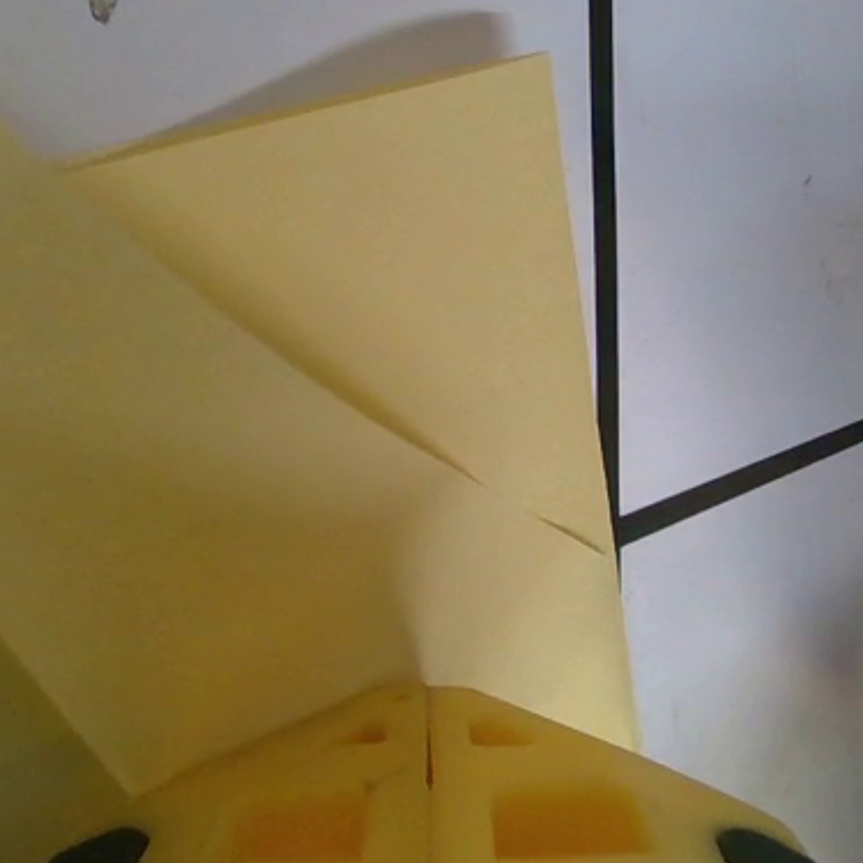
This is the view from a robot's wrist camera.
> Lining up with the paper near <205, 551> — what's the left/right and up/down move for the gripper? Report lengths in centimetres.
left: 1.8; up: 2.7
